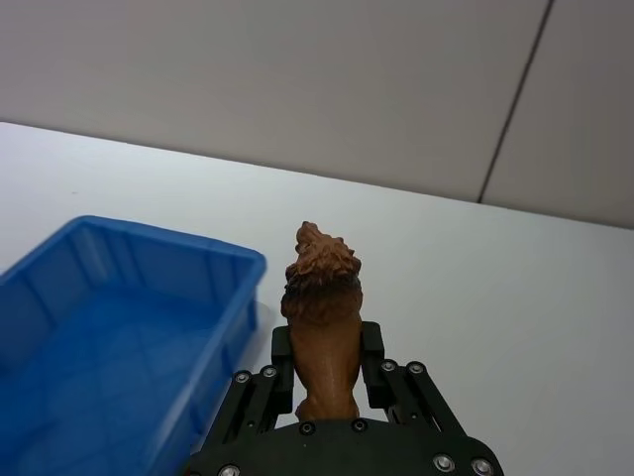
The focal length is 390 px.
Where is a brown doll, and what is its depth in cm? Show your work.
Location: (322, 321)
Opposite edges: (287, 320), (360, 323)
Size in the image = sqrt((360 - 287)**2 + (323 - 320)**2) = 73 px
Physical size ~ 3.1 cm
Depth = focal length * physical size / size in the image = 390 * 3.1 / 73 = 16.6 cm
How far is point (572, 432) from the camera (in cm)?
28.6
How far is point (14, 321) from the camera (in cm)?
28.8
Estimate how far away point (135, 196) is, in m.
0.487
